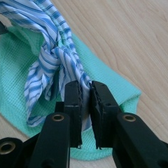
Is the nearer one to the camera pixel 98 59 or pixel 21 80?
pixel 21 80

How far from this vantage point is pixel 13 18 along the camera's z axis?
119 mm

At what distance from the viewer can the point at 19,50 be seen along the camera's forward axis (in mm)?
175

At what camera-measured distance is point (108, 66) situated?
21.0 cm

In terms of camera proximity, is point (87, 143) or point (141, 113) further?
point (141, 113)

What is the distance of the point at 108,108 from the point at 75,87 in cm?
2.5

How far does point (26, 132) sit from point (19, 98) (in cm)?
3.7

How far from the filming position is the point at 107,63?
211mm

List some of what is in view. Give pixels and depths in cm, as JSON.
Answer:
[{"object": "knotted blue-and-white striped cloth", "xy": [52, 52], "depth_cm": 10.5}]

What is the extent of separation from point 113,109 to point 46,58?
5.7 centimetres

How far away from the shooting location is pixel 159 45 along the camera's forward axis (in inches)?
10.10

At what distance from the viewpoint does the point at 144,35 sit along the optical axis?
25.7 centimetres

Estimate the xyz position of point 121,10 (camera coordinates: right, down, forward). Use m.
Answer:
(0.064, -0.127, 0.267)

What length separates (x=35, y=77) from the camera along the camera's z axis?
113 millimetres

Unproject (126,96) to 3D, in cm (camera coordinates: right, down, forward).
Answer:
(4.8, 1.4, 17.4)

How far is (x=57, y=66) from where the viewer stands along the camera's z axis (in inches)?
4.25

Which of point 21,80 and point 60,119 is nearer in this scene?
point 60,119
